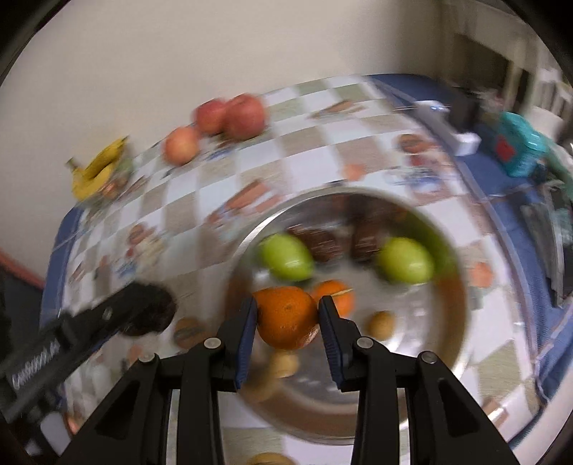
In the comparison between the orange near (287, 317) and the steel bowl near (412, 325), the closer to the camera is the orange.
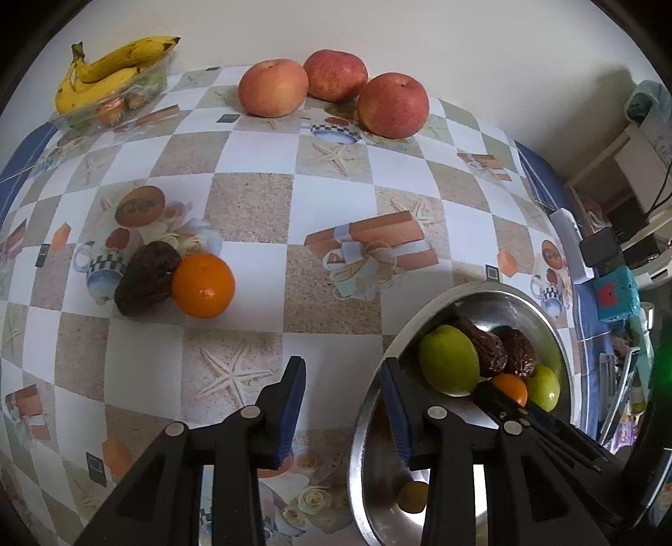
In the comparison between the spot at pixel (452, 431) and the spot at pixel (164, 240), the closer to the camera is the spot at pixel (452, 431).
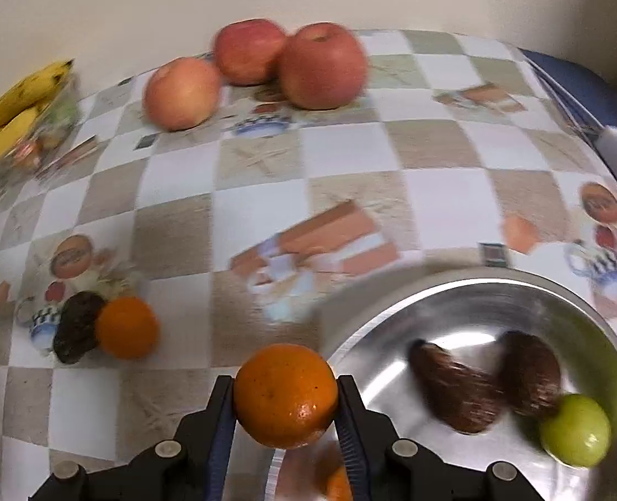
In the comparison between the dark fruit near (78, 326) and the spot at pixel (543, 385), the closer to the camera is the spot at pixel (543, 385).
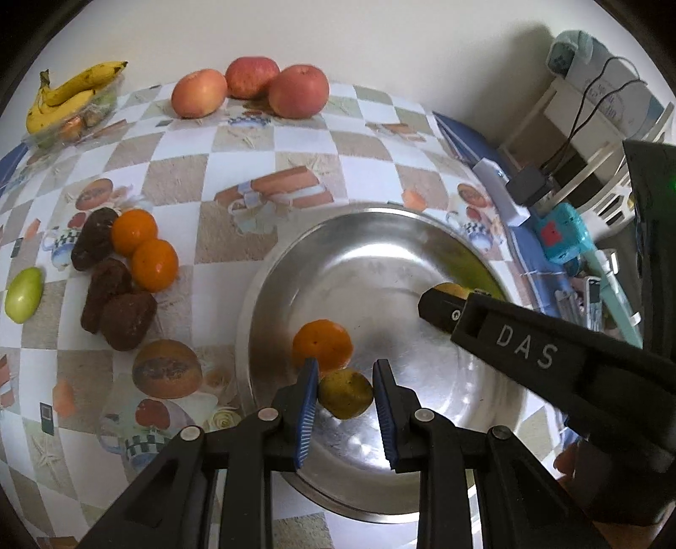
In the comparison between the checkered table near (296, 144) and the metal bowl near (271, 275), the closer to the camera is the metal bowl.
